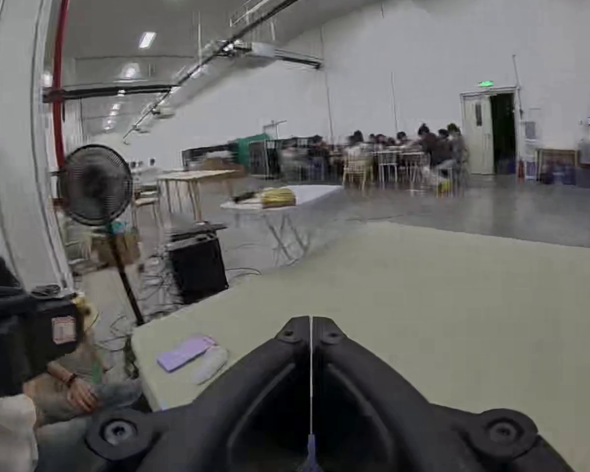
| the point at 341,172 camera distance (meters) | 6.26 |
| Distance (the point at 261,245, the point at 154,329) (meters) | 2.18 |
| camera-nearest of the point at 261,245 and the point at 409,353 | point at 409,353 |
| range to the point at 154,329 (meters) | 0.81 |
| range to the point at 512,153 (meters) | 5.17 |
